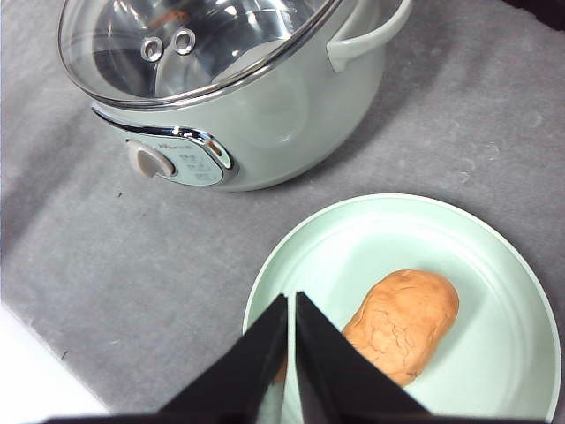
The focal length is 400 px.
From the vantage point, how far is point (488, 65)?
34.8cm

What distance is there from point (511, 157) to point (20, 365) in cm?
45.9

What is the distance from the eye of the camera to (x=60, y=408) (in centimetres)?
33.6

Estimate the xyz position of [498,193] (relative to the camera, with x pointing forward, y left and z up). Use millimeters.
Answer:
(303, -157, 13)

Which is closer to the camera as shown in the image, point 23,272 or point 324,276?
point 324,276

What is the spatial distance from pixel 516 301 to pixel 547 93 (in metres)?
0.176

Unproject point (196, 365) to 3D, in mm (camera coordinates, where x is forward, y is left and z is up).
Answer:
(318, 74, -122)

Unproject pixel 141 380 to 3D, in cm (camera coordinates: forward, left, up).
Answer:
(32.6, 12.0, -13.7)

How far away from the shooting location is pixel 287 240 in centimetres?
30.7

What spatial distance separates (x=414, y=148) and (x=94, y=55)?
0.271 metres

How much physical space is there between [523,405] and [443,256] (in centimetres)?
10.2

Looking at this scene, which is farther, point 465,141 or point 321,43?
point 465,141

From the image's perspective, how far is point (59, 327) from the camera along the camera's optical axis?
0.370 m

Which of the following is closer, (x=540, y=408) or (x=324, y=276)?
(x=540, y=408)

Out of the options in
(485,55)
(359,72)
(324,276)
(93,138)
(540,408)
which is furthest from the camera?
(93,138)

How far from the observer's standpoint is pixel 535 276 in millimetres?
274

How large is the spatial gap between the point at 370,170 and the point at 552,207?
0.135 meters

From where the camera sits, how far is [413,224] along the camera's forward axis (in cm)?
30.1

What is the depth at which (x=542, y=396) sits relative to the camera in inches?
9.08

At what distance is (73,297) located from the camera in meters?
0.379

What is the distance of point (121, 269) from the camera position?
1.232ft

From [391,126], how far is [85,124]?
13.95 inches

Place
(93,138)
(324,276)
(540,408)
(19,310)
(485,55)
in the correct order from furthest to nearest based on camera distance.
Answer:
(93,138) → (19,310) → (485,55) → (324,276) → (540,408)
